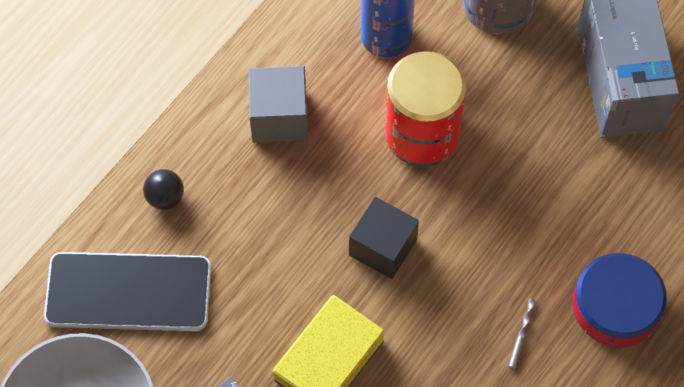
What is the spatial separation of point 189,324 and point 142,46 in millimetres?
915

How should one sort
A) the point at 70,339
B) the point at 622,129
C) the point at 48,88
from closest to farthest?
the point at 70,339 < the point at 622,129 < the point at 48,88

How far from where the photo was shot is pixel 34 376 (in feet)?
4.974

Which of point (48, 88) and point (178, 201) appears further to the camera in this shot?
point (48, 88)

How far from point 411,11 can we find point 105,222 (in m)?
0.365

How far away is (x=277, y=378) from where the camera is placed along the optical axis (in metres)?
1.514

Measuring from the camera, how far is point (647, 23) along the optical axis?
5.226ft

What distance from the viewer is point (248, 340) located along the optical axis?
1.548m

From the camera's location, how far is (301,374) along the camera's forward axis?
4.925ft

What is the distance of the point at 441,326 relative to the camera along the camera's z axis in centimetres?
155.3

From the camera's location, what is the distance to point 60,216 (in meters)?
2.273

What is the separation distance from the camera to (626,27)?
5.220ft

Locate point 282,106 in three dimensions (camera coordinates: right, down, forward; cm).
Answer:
(-5.8, -8.4, 158.5)

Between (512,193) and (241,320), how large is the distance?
0.969 feet

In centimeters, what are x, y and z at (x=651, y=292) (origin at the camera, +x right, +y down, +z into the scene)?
(29.0, 9.3, 152.9)

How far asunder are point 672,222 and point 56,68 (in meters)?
1.087

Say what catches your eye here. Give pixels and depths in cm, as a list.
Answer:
- block (383, 237): 153.8 cm

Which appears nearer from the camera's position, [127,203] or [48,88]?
[127,203]
